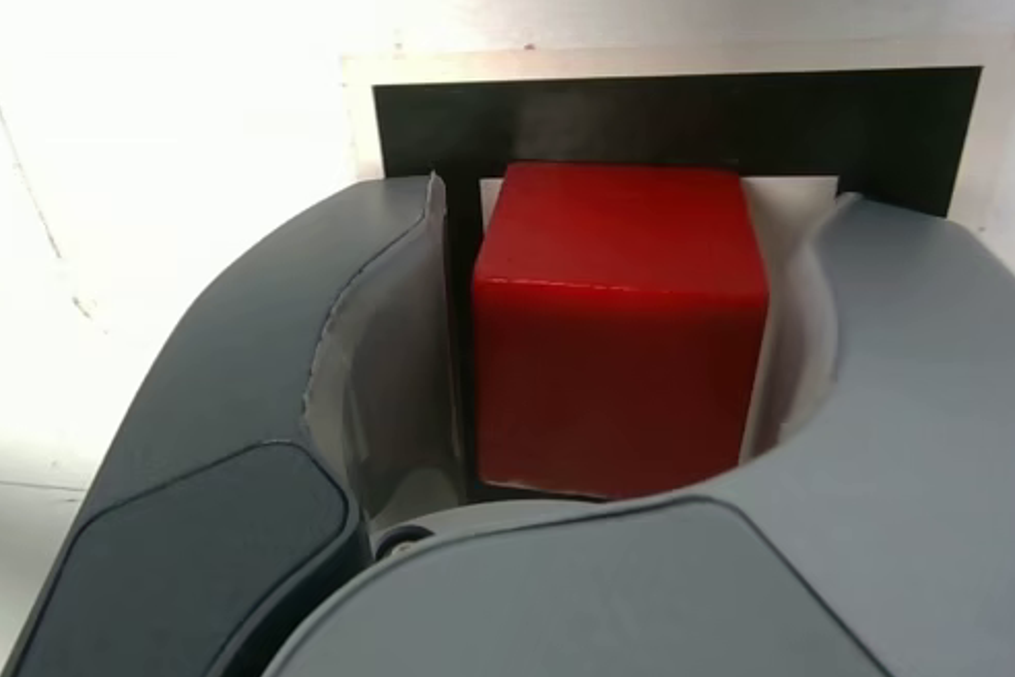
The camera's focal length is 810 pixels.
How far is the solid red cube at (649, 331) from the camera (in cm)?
11.0
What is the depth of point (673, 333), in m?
0.110
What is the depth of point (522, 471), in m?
0.128
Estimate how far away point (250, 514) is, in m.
0.069
